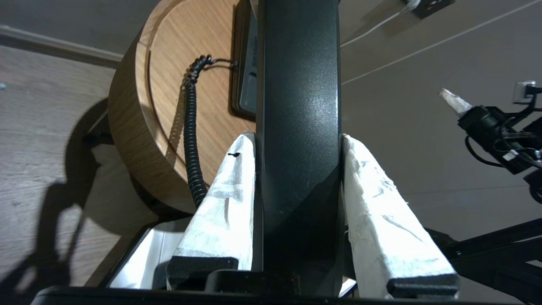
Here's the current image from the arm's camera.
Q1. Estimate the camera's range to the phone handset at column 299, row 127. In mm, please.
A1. Roughly 102 mm from the viewpoint.

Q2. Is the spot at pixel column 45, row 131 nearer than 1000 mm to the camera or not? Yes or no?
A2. yes

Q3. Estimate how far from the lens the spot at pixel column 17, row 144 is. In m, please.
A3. That's 0.682 m.

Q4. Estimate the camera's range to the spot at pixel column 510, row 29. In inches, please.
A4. Approximately 31.2 in.

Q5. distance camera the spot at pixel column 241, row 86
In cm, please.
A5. It's roughly 43.2 cm from the lens.

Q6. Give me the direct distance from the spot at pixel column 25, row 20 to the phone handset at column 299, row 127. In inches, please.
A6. Looks like 32.5 in.

